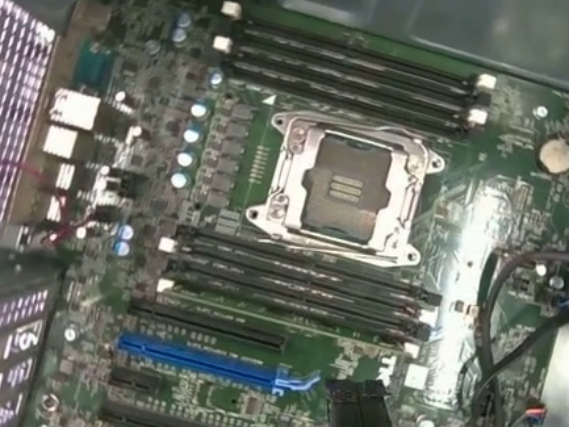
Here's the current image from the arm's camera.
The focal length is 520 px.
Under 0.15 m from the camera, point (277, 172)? no
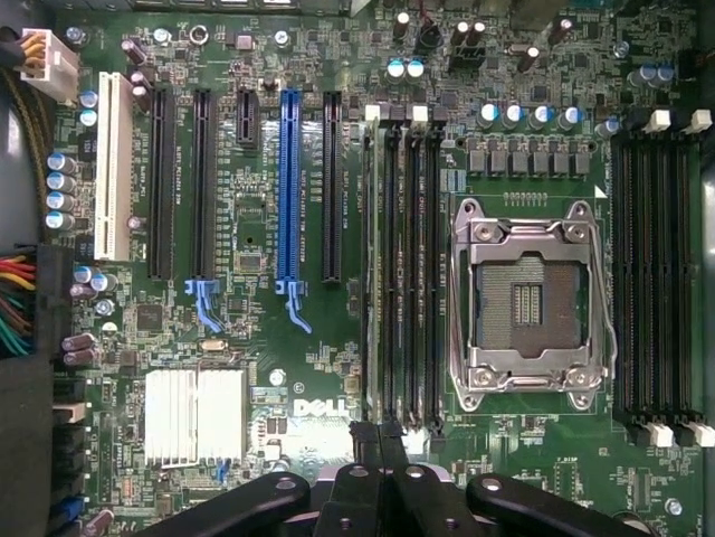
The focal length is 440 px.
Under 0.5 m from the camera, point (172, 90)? yes
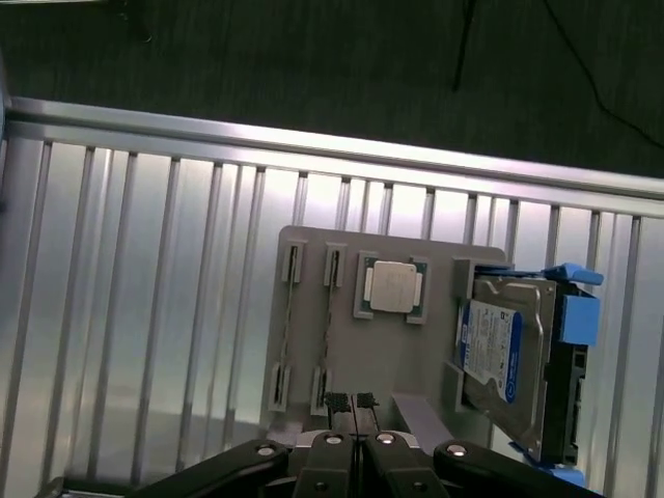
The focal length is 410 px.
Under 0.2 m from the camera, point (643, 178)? no
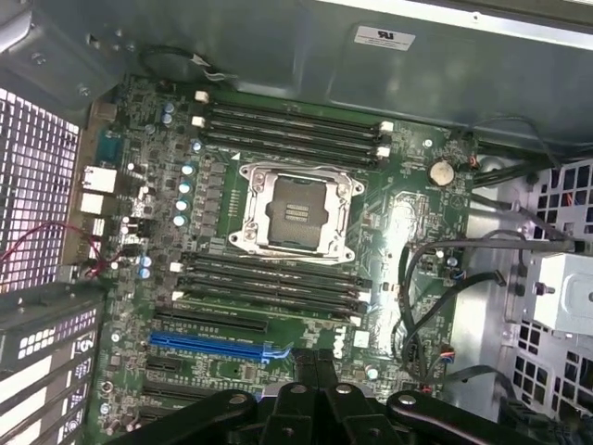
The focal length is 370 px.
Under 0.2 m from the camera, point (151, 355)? no
